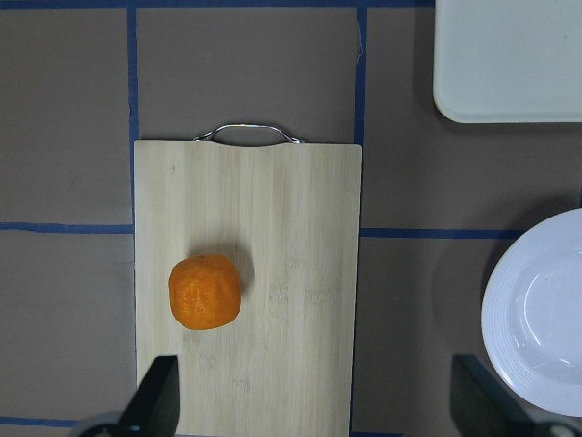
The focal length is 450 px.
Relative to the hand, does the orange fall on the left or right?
left

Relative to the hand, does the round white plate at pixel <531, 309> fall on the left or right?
right

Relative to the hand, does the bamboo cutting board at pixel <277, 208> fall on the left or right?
left

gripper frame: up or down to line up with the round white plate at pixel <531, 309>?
down

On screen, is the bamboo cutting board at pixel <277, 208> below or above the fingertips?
above

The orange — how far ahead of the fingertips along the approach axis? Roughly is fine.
about 257 mm

